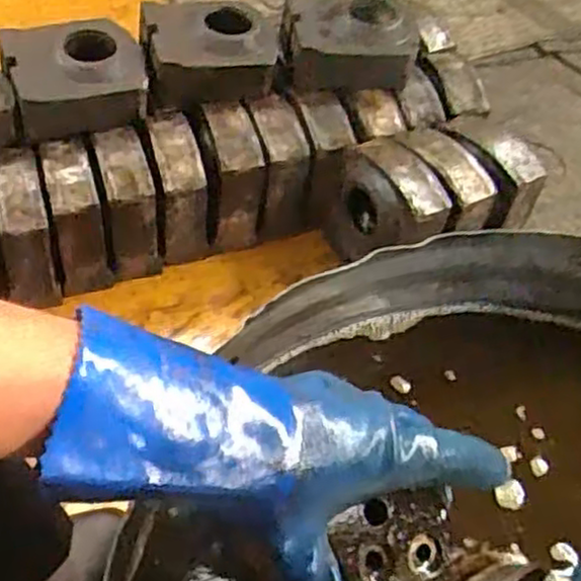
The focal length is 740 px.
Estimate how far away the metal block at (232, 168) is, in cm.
109.7
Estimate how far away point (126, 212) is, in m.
1.028
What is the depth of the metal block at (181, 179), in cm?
108.9
